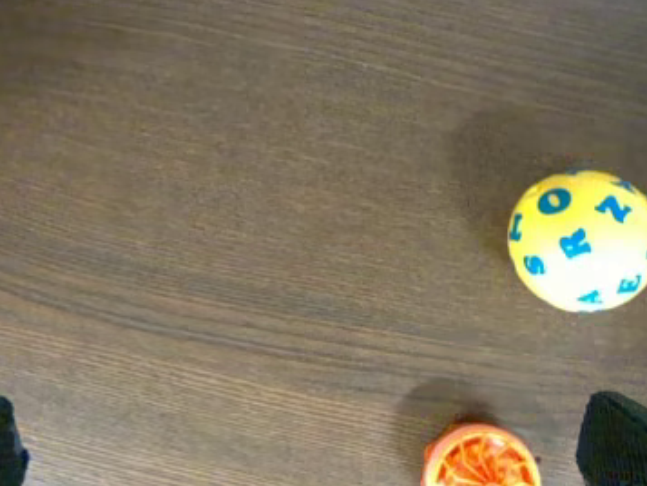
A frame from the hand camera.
Input: To crop this photo so the ball stays in but the orange ridged disc is cut off, which side should I trim from, left or right? Format: JSON
Output: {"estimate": "left"}
Input: If the gripper ignored the item closer to the image's top edge, which of the orange ridged disc or the ball would it pick? Format: JSON
Output: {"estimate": "the orange ridged disc"}
Input: To stack the ball on top of the orange ridged disc, which way across the picture must the ball be moved, right or left? Format: JSON
Output: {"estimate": "left"}
